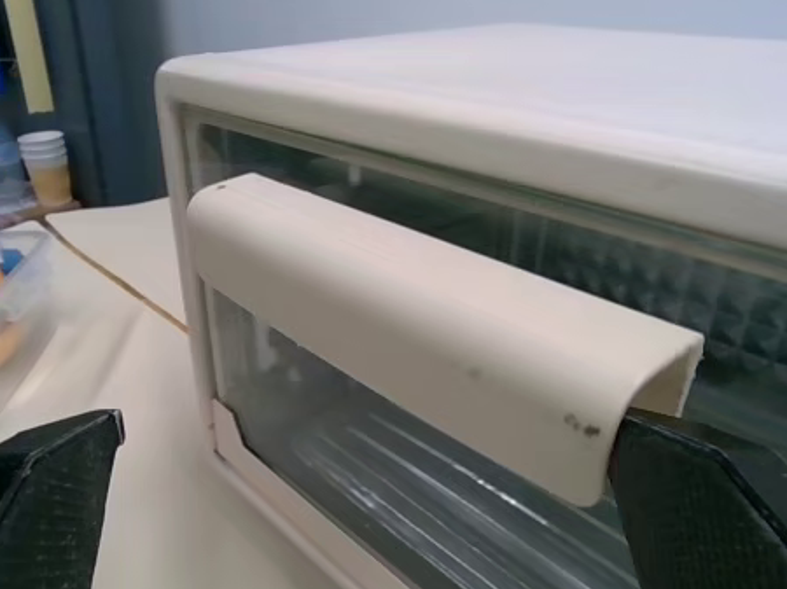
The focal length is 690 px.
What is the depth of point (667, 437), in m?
0.082
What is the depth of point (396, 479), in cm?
27.6
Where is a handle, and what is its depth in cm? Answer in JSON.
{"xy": [427, 329], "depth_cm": 12.6}
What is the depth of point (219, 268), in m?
0.183
